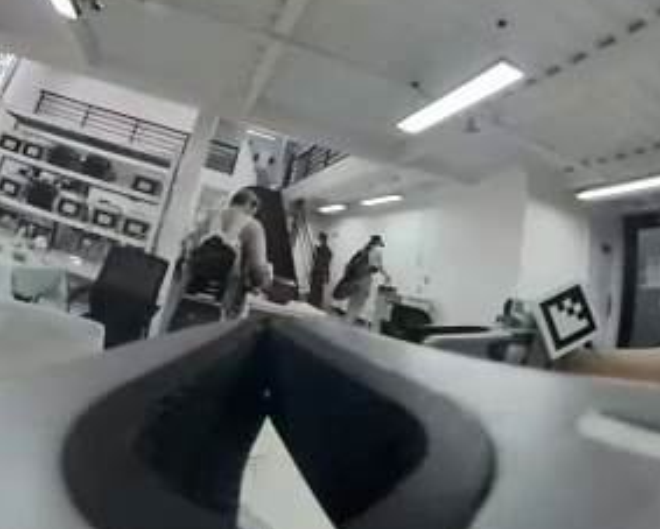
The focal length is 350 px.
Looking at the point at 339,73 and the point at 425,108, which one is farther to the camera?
the point at 339,73

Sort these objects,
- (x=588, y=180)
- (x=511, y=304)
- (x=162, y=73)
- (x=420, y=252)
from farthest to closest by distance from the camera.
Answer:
(x=420, y=252)
(x=588, y=180)
(x=162, y=73)
(x=511, y=304)

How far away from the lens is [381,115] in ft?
11.448

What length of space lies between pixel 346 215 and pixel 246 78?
3.228m

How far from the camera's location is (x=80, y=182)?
2.780 meters

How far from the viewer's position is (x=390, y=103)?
3.202 metres

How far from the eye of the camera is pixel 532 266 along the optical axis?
13.217ft

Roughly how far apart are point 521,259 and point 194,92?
413.6 cm

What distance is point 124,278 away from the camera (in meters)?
2.318

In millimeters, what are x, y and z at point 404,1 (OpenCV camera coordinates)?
(537, -1580, 1789)

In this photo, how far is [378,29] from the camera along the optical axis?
2094mm

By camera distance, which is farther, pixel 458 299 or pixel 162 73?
pixel 458 299

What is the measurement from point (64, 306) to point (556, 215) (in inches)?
208.18

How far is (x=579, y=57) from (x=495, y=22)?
2.444 ft

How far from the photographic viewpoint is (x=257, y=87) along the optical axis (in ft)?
9.732

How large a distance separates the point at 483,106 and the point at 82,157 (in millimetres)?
3804

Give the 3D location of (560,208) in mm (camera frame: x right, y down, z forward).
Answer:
(2937, -541, 4219)

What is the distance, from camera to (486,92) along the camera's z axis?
6.705 feet

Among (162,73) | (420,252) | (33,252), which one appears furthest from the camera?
(420,252)

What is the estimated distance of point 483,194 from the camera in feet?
14.788

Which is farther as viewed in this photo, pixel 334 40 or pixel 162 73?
pixel 162 73

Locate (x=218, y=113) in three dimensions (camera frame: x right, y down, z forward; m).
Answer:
(-1.210, -1.624, 3.454)

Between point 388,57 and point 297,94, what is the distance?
3.915 ft
